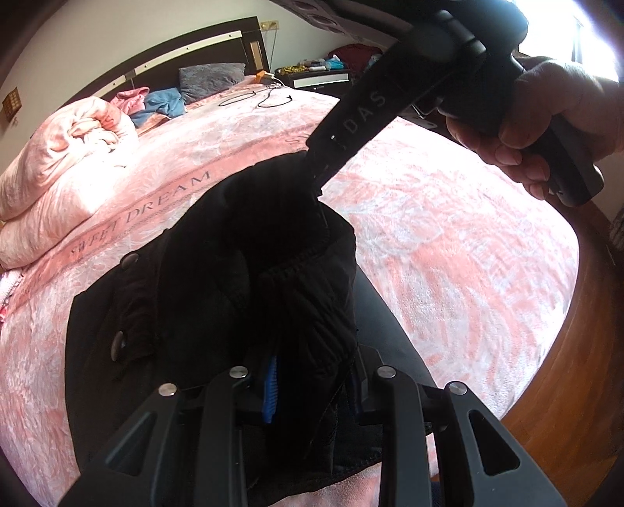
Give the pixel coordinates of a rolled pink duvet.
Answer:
(58, 171)

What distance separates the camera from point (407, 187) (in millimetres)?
326

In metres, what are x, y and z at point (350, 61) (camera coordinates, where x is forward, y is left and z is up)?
(1.319, -0.302, 1.568)

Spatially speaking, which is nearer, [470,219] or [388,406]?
[388,406]

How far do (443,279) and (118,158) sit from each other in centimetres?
97.4

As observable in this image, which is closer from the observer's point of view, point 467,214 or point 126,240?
point 467,214

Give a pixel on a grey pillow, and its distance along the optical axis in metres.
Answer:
(210,79), 1.037 metres

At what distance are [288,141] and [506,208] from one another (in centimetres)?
44.6

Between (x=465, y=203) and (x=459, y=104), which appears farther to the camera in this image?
(x=465, y=203)

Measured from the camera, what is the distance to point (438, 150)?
0.417 metres

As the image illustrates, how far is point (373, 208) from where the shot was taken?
0.300 meters

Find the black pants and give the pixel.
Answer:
(254, 281)

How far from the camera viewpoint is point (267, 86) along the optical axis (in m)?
1.033

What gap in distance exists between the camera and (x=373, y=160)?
38.1 cm

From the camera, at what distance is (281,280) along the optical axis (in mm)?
96

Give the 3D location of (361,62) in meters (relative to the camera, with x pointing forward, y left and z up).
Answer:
(1.314, -0.386, 1.556)

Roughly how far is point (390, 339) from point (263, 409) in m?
0.112

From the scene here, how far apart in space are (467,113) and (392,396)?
0.126 metres

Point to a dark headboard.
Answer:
(163, 66)

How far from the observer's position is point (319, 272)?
99 millimetres

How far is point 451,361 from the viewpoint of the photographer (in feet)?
0.545

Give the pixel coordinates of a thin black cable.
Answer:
(274, 106)
